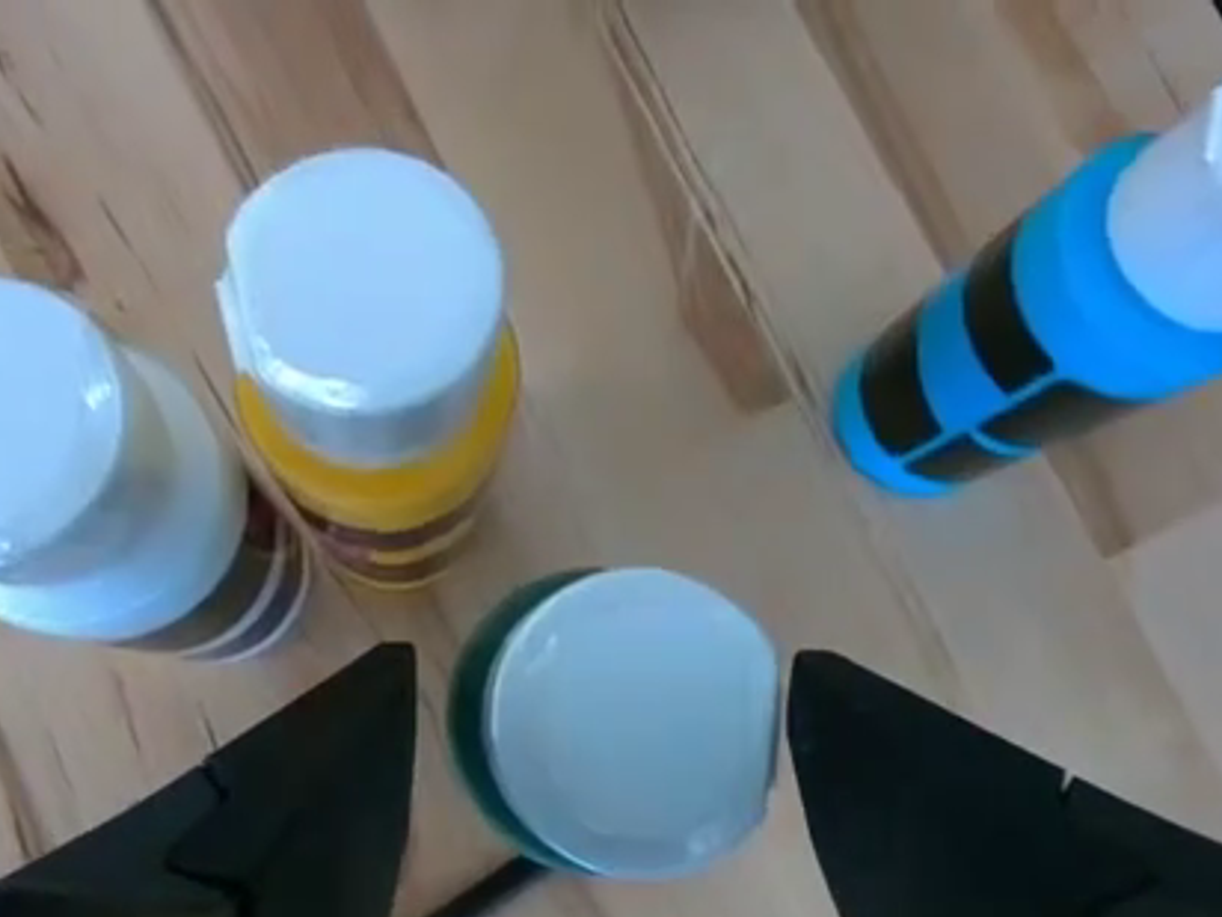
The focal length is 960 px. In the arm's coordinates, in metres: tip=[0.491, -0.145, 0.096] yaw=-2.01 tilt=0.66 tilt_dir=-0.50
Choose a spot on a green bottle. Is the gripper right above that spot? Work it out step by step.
Green bottle: at (627, 722)
Where the gripper would land: (614, 710)
Gap right in the picture ≈ -0.001 m
Gap up in the picture ≈ -0.004 m
Picture right, in the arm's axes = (cos(yaw), sin(yaw)) = (cos(-2.01), sin(-2.01)) = (-0.425, -0.905)
Picture up, in the arm's axes = (-sin(yaw), cos(yaw)) = (0.905, -0.425)
Move = gap right · picture right + gap up · picture up = -0.001 · (-0.425, -0.905) + (-0.004) · (0.905, -0.425) = (-0.003, 0.003) m
New position = tip + move = (0.491, -0.145) + (-0.003, 0.003) = (0.488, -0.142) m
Length of the move = √((-0.003)² + 0.003²) = 0.004 m
Lined up (within 0.02 m)? 0.004 < 0.02, so yes
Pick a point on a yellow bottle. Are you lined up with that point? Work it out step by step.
Yellow bottle: at (372, 354)
Where the gripper would land: (614, 710)
Gap right in the picture ≈ -0.025 m
Gap up in the picture ≈ 0.028 m
Picture right, in the arm's axes = (cos(yaw), sin(yaw)) = (cos(-2.01), sin(-2.01)) = (-0.425, -0.905)
Picture up, in the arm's axes = (-sin(yaw), cos(yaw)) = (0.905, -0.425)
Move = gap right · picture right + gap up · picture up = -0.025 · (-0.425, -0.905) + 0.028 · (0.905, -0.425) = (0.036, 0.011) m
New position = tip + move = (0.491, -0.145) + (0.036, 0.011) = (0.527, -0.134) m
Length of the move = √(0.036² + 0.011²) = 0.038 m
Lined up (within 0.02 m)? 0.038 ≥ 0.02, so no
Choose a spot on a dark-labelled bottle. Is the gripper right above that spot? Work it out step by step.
Dark-labelled bottle: at (16, 461)
Where the gripper would land: (614, 710)
Gap right in the picture ≈ -0.056 m
Gap up in the picture ≈ 0.017 m
Picture right, in the arm's axes = (cos(yaw), sin(yaw)) = (cos(-2.01), sin(-2.01)) = (-0.425, -0.905)
Picture up, in the arm's axes = (-sin(yaw), cos(yaw)) = (0.905, -0.425)
Move = gap right · picture right + gap up · picture up = -0.056 · (-0.425, -0.905) + 0.017 · (0.905, -0.425) = (0.039, 0.043) m
New position = tip + move = (0.491, -0.145) + (0.039, 0.043) = (0.530, -0.102) m
Length of the move = √(0.039² + 0.043²) = 0.058 m
Lined up (within 0.02 m)? 0.058 ≥ 0.02, so no
